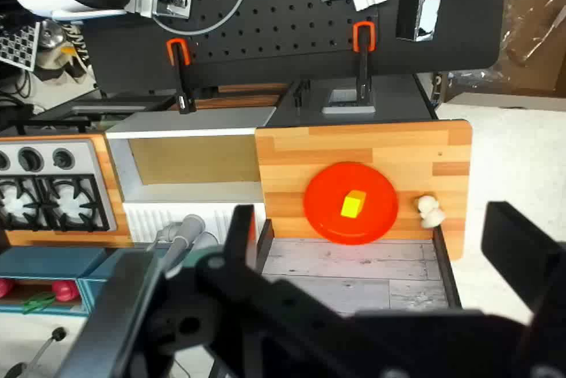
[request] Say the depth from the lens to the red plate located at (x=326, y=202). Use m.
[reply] 0.852 m.
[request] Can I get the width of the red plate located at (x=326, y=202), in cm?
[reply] 18.8 cm.
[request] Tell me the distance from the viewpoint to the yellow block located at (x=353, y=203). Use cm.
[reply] 81.6 cm.
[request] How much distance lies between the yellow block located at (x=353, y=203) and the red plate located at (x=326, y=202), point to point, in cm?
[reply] 6.3 cm.
